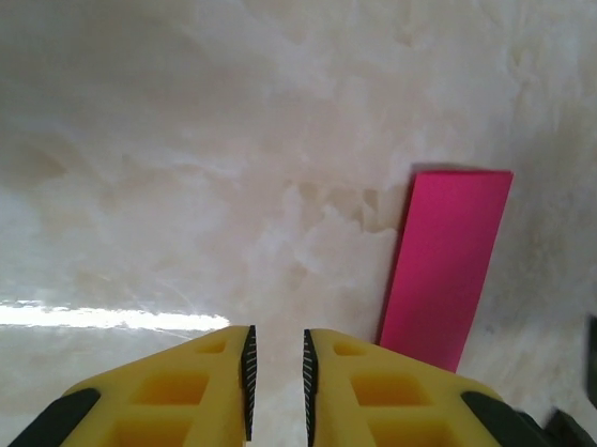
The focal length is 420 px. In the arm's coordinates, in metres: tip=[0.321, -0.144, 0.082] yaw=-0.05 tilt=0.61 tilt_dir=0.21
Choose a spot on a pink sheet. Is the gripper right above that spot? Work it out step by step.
Pink sheet: pixel (457, 205)
Where the gripper would land: (173, 242)
Error right in the picture ~ 0.159 m
Error up in the picture ~ -0.014 m, after correcting for the viewing angle (in raw pixels, the point is above the landing spot)
Picture right, in the arm's axes = (cos(yaw), sin(yaw)) = (cos(-0.05), sin(-0.05)) = (0.999, -0.050)
Picture up, in the arm's axes = (-sin(yaw), cos(yaw)) = (0.050, 0.999)
Move = error right * picture right + error up * picture up = 0.159 * (0.999, -0.050) + (-0.014) * (0.050, 0.999) = (0.158, -0.022) m
Target = tip + move = (0.321, -0.144) + (0.158, -0.022) = (0.479, -0.166) m
Distance to move = sqrt(0.158**2 + (-0.022)**2) = 0.160 m
Lined up (within 0.02 m)? 0.160 >= 0.02, so no
